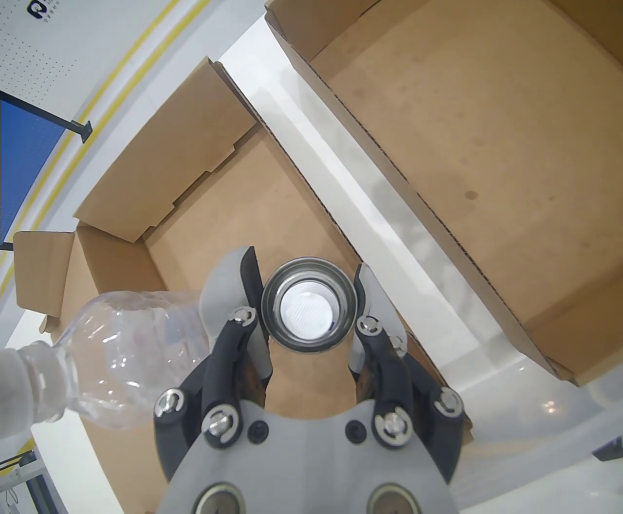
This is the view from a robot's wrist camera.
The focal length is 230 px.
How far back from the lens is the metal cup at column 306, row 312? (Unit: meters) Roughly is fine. 0.11
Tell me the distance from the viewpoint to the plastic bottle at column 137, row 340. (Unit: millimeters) 99
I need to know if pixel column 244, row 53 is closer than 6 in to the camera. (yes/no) No
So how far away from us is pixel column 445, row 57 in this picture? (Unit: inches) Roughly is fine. 7
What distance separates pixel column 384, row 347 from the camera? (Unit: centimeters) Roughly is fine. 8
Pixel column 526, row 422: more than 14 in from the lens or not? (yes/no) No
